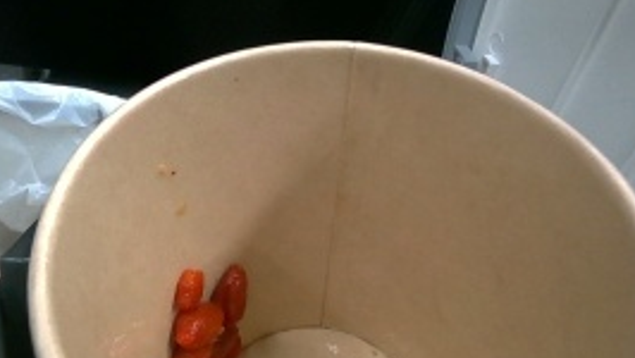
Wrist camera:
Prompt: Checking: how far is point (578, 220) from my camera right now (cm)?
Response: 8.1 cm

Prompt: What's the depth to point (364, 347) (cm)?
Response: 15.8 cm

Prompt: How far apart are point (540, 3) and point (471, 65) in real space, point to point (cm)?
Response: 3.4 cm

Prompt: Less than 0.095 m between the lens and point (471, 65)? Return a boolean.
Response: false

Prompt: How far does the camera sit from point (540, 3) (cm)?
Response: 17.5 cm

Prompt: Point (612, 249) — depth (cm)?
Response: 7.6 cm

